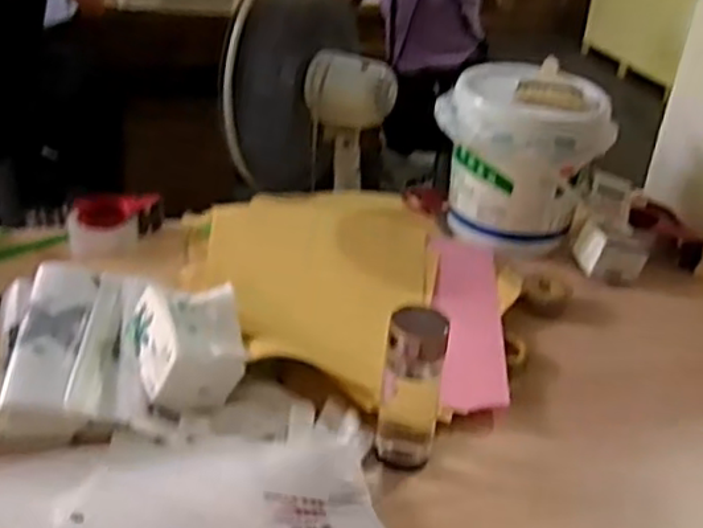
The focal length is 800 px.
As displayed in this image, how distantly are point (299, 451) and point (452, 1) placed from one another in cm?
175.9

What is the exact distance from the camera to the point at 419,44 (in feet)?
7.715

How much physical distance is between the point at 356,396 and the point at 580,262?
518mm

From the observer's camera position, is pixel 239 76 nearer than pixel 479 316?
No

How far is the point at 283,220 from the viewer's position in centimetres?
130.4

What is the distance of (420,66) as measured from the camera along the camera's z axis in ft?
7.600

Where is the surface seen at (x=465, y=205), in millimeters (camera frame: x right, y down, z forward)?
(188, -96, 1324)

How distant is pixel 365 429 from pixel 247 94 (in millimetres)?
723

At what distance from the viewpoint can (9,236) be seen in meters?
1.226

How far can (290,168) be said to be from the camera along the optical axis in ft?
4.873

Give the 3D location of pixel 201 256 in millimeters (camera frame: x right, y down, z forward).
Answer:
(-224, -12, 1203)

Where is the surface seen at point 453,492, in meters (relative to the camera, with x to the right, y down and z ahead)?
(0.112, 0.249, 0.883)

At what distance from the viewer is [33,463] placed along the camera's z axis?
800 millimetres

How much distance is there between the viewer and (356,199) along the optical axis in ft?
4.637

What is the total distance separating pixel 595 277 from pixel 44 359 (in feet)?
2.678

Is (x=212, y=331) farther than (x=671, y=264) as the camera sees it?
No

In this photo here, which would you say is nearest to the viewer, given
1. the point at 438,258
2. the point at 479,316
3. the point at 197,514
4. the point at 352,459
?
the point at 197,514

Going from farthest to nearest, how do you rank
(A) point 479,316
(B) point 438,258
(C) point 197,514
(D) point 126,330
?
(B) point 438,258
(A) point 479,316
(D) point 126,330
(C) point 197,514

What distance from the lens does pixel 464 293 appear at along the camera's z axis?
3.823 ft

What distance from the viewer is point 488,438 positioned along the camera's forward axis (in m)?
0.952

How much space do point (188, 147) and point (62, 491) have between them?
6.071ft

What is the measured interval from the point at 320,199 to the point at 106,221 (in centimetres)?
36.4

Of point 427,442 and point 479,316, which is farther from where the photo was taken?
point 479,316
